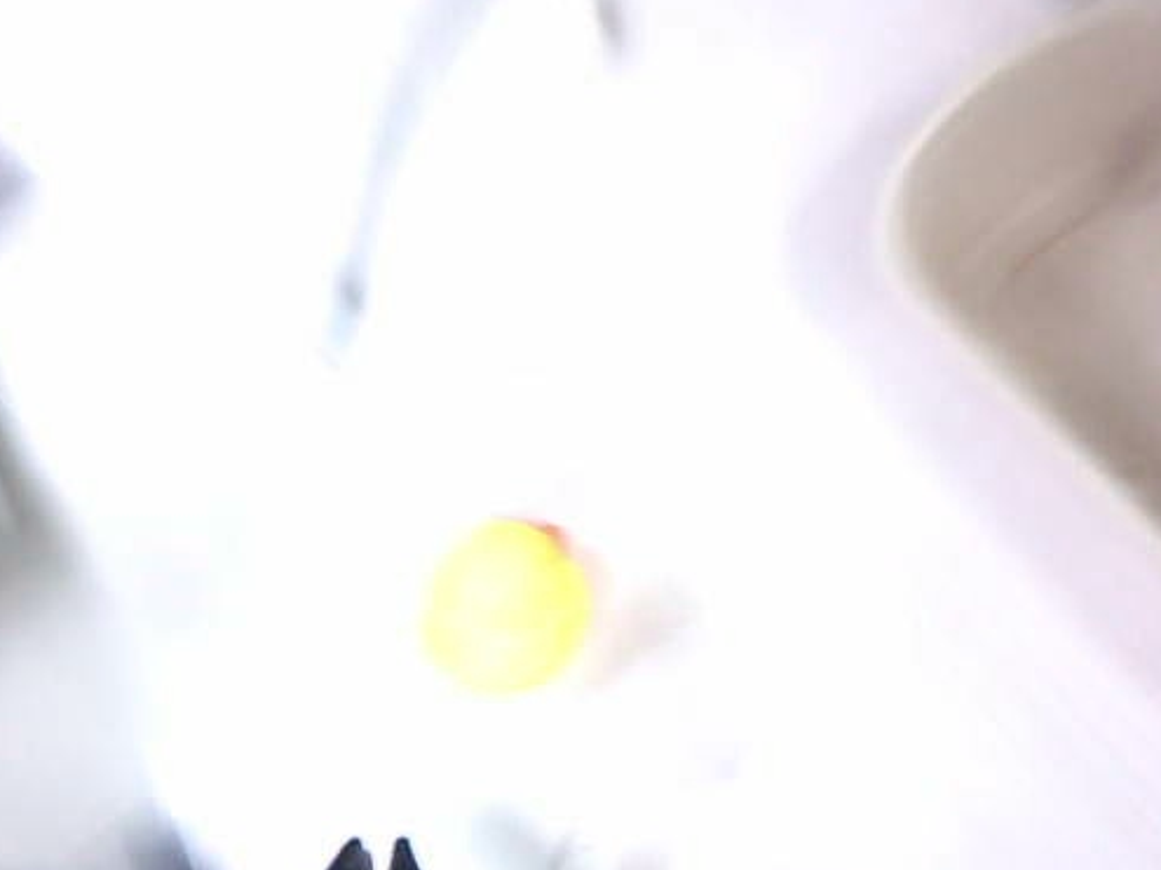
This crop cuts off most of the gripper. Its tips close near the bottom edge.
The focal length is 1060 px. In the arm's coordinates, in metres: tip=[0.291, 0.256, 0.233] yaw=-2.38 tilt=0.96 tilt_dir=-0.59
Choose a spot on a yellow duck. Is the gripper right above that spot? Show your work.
Yellow duck: pixel (510, 608)
Spot straight below the gripper: (688, 860)
Offset right in the image ≈ -0.043 m
Offset up in the image ≈ 0.063 m
Image right, in the arm's axes = (cos(yaw), sin(yaw)) = (cos(-2.38), sin(-2.38)) = (-0.724, -0.690)
Image up, in the arm's axes = (-sin(yaw), cos(yaw)) = (0.690, -0.724)
Move = offset right × image right + offset up × image up = -0.043 × (-0.724, -0.690) + 0.063 × (0.690, -0.724) = (0.075, -0.016) m
Target = tip + move = (0.291, 0.256) + (0.075, -0.016) = (0.366, 0.240) m
Distance to move = √(0.075² + (-0.016)²) = 0.077 m
Lined up (within 0.02 m)? 0.077 ≥ 0.02, so no
